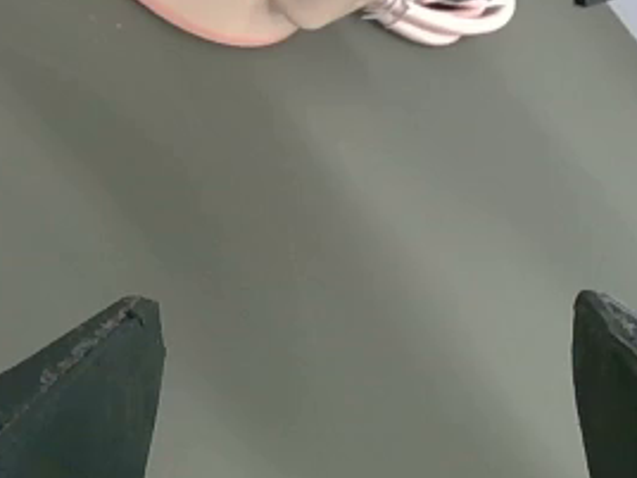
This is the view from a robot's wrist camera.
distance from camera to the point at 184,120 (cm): 28.3
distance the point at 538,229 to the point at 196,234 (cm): 16.7
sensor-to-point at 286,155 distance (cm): 30.4
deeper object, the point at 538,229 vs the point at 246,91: point at 538,229
